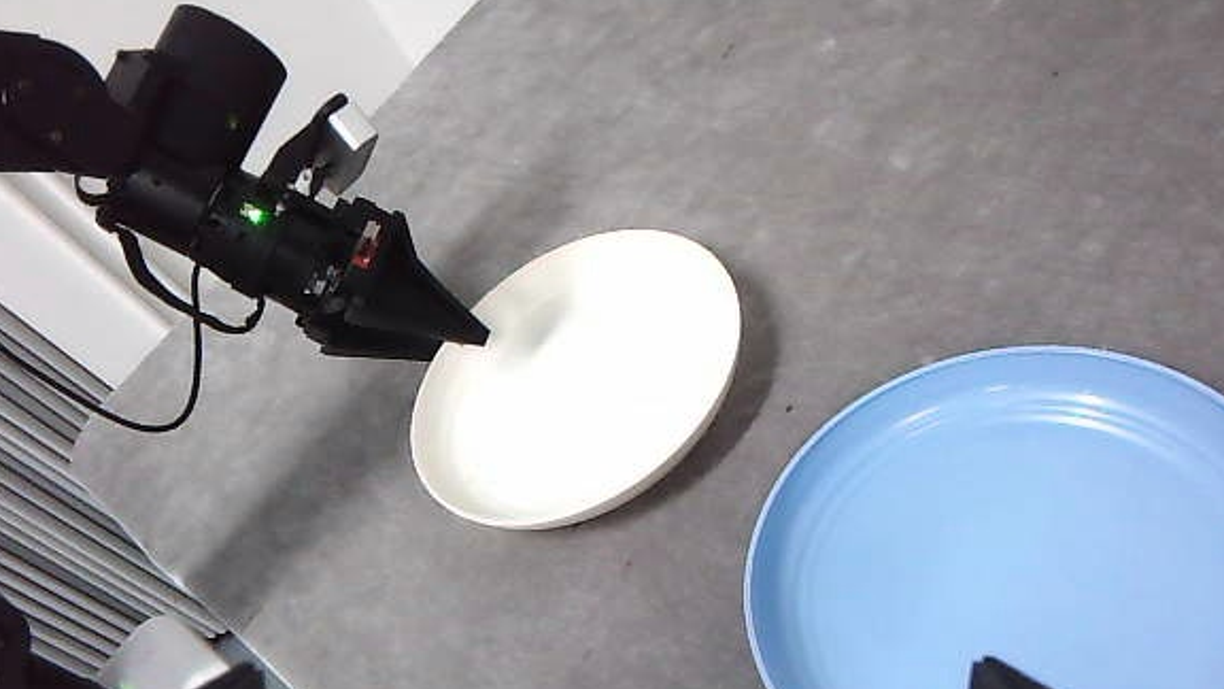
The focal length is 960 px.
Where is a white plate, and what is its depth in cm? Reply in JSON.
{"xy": [545, 426], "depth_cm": 53.1}
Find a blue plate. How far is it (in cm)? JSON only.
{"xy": [1059, 511], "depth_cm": 37.5}
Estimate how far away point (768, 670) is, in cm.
37.6
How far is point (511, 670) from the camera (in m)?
0.456
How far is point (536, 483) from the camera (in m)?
0.510
